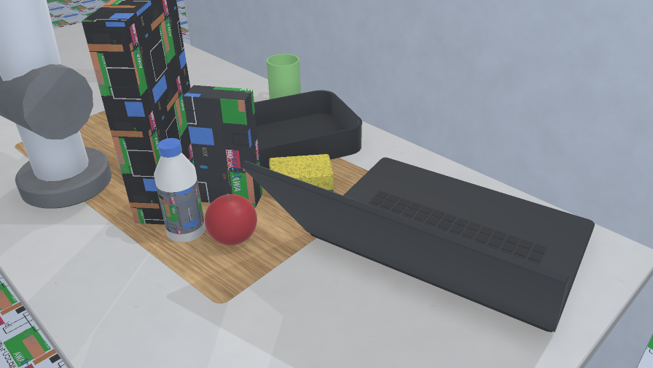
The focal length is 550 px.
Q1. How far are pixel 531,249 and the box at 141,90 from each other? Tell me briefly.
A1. 57.2 cm or so.

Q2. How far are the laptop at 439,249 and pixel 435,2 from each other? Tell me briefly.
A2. 76.5 cm or so.

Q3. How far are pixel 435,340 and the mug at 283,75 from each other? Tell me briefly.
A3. 61.5 cm or so.

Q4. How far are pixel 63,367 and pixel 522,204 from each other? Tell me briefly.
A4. 147.5 cm or so.

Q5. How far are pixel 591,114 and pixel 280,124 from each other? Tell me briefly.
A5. 58.8 cm or so.

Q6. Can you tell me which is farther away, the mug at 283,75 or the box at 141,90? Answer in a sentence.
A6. The mug is deeper.

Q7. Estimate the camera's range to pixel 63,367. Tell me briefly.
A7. 167.5 cm or so.

